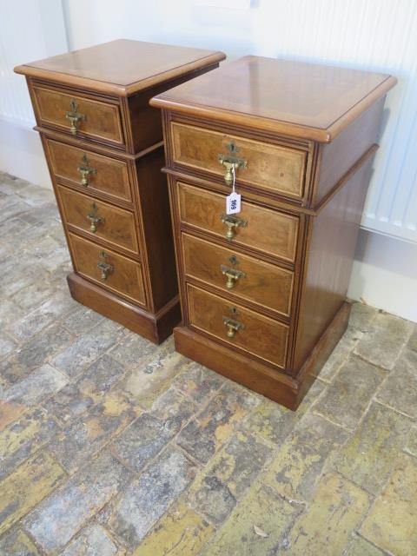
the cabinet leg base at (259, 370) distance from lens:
175.5 centimetres
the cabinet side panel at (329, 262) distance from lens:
166.8 centimetres
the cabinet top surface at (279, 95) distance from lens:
147.4 centimetres
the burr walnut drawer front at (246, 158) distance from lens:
144.9 centimetres
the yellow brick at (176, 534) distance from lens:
151.7 centimetres
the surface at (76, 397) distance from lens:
181.3 centimetres
